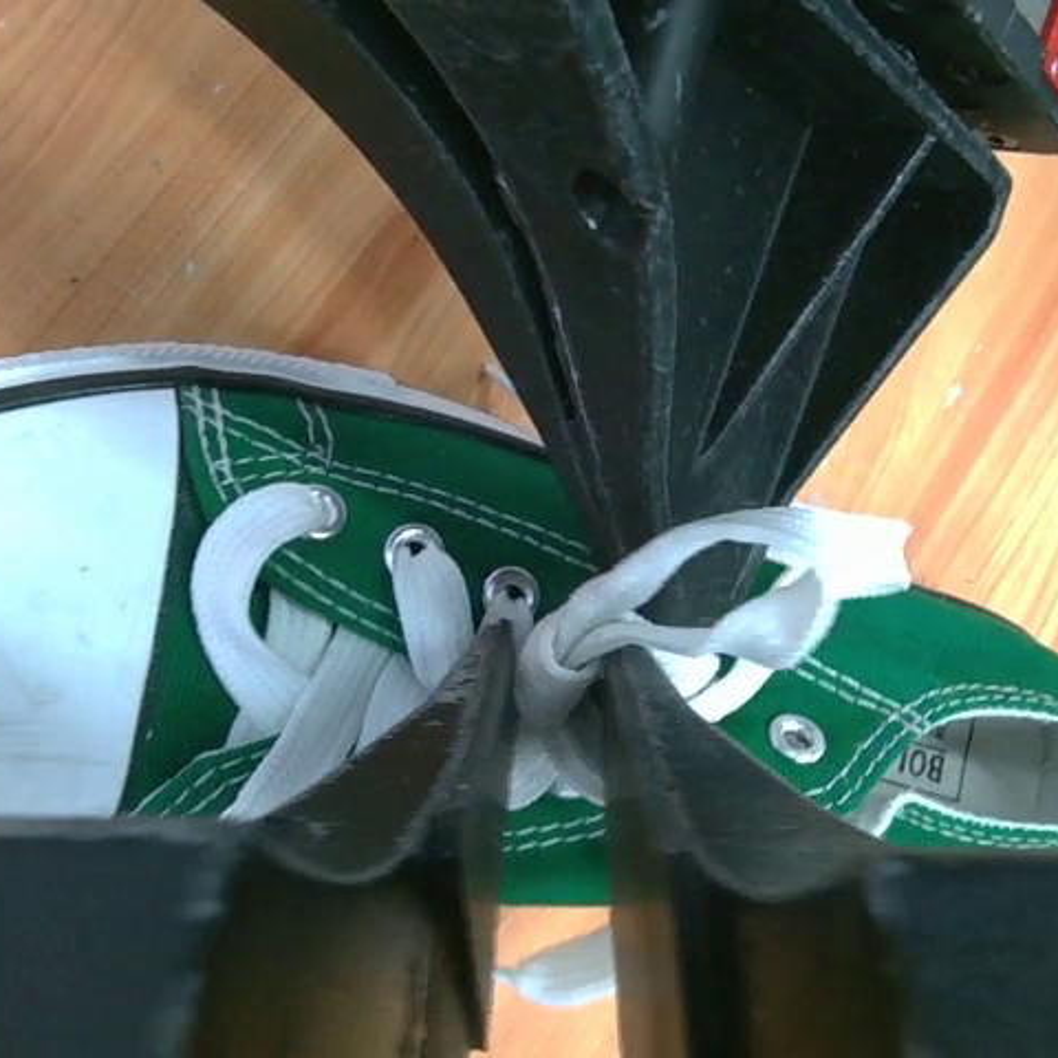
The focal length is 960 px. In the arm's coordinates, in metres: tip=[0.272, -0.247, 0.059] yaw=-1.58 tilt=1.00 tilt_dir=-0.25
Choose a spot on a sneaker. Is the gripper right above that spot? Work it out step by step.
Sneaker: pixel (106, 574)
Spot straight below the gripper: (559, 649)
Offset right in the picture ≈ -0.065 m
Offset up in the picture ≈ 0.010 m
Picture right, in the arm's axes = (cos(yaw), sin(yaw)) = (cos(-1.58), sin(-1.58)) = (-0.009, -1.000)
Picture up, in the arm's axes = (-sin(yaw), cos(yaw)) = (1.000, -0.009)
Move = offset right * picture right + offset up * picture up = -0.065 * (-0.009, -1.000) + 0.010 * (1.000, -0.009) = (0.011, 0.065) m
New position = tip + move = (0.272, -0.247) + (0.011, 0.065) = (0.283, -0.182) m
Length of the move = sqrt(0.011^2 + 0.065^2) = 0.066 m
Lined up (within 0.02 m)? 0.066 >= 0.02, so no
